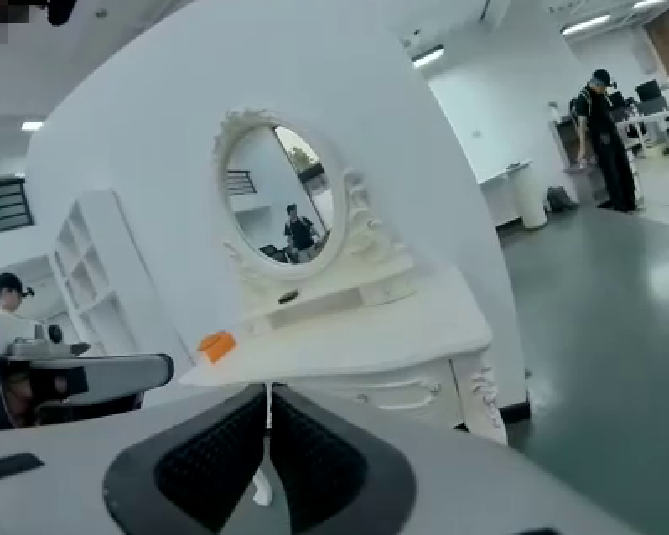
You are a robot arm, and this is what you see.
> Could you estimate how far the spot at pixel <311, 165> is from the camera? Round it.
Around 87 centimeters
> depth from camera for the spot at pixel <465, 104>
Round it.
Around 281 centimeters
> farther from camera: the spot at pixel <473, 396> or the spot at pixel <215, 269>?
The spot at pixel <215, 269>
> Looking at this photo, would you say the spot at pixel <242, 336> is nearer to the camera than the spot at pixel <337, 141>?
No
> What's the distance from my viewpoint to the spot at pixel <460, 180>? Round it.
Around 76 centimeters
